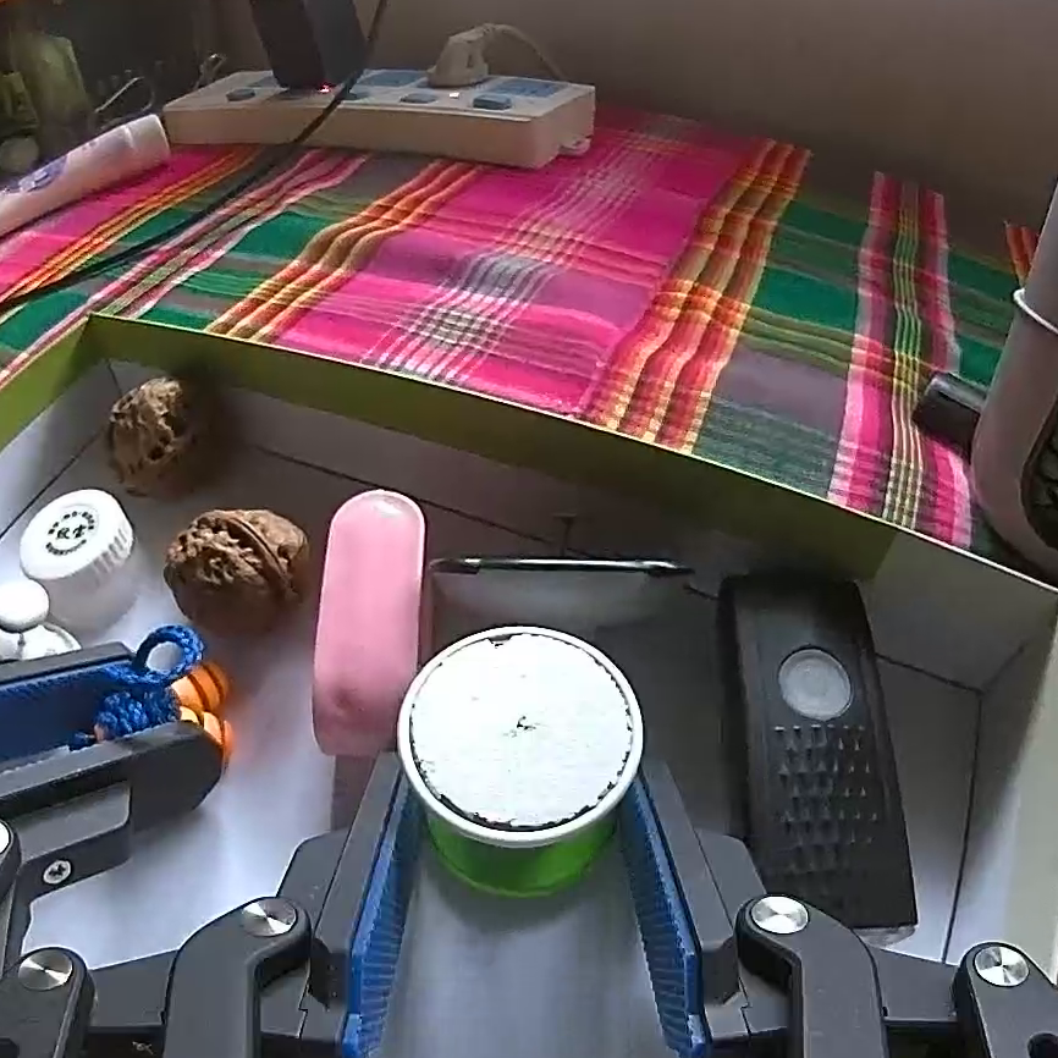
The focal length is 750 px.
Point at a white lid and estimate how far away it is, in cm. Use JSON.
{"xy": [518, 731], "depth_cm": 10.2}
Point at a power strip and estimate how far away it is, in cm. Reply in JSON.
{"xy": [385, 106], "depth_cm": 30.8}
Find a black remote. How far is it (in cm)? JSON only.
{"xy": [819, 744], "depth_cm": 10.9}
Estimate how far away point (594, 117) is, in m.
0.359
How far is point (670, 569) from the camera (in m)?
0.120
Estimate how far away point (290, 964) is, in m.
0.073
